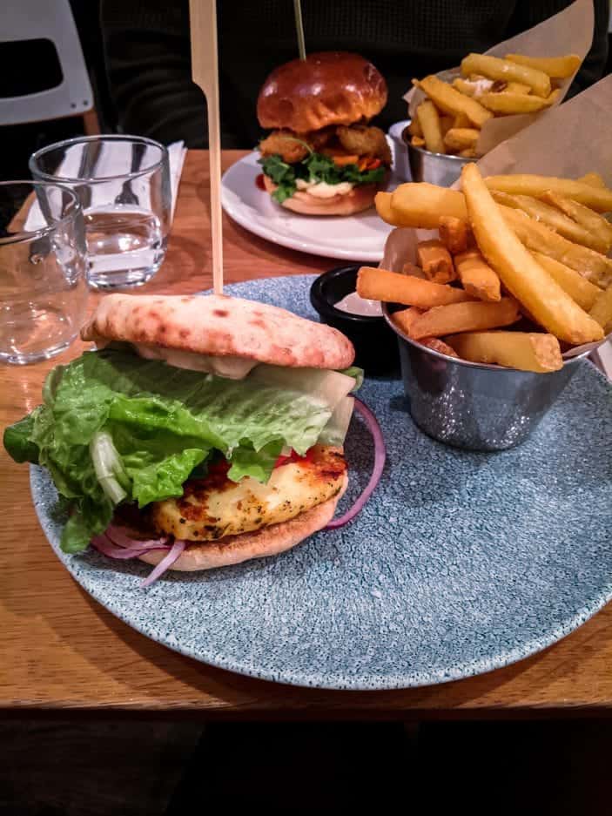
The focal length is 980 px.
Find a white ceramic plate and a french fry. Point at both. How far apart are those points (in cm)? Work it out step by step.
White ceramic plate: at (301, 226), depth ≈ 70.4 cm
French fry: at (522, 265), depth ≈ 41.9 cm
Difference across the image ≈ 11.8 cm
Depth difference = 70.4 - 41.9 = 28.5 cm
Total distance = √(difference across the image² + depth difference²) = √(11.8² + 28.5²) = 30.8 cm
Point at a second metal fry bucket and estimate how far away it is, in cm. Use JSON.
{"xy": [475, 396], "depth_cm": 46.6}
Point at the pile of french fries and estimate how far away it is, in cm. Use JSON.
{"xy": [483, 97], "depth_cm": 61.6}
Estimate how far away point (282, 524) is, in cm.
41.7
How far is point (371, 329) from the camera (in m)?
0.52
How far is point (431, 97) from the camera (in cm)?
65.4
